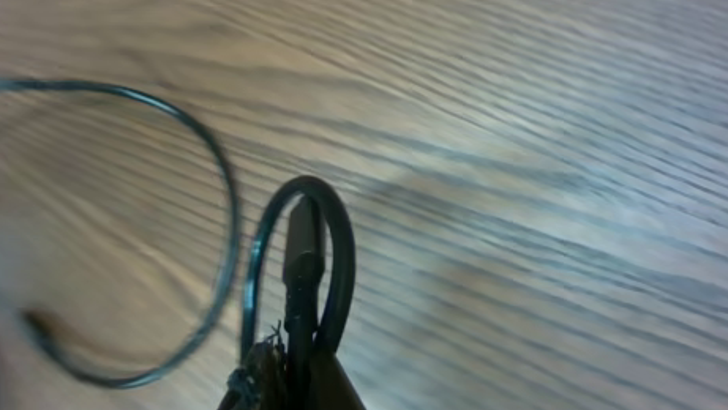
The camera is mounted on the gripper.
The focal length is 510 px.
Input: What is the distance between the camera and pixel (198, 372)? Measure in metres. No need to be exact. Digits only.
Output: 0.24
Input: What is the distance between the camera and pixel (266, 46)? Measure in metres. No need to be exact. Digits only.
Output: 0.24
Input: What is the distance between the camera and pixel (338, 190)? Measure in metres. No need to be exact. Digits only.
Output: 0.23
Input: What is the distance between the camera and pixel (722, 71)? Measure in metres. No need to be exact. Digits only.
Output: 0.20
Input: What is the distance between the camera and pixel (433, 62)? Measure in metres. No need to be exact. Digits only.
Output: 0.22
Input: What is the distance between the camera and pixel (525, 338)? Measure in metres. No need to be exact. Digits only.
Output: 0.21
